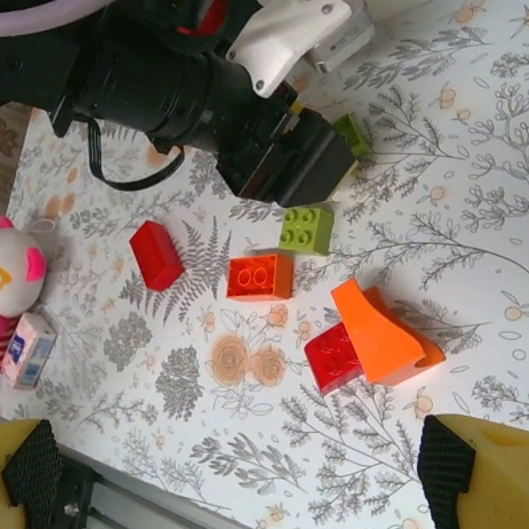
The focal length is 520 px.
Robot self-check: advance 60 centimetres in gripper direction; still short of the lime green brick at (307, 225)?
no
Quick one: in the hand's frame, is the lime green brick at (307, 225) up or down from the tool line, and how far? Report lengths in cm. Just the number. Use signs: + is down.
7.7
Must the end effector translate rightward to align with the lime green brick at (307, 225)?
yes
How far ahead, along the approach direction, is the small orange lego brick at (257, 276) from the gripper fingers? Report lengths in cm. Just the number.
27.7
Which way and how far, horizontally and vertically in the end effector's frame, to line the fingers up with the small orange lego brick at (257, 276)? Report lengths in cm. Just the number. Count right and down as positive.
[2.0, 11.9]
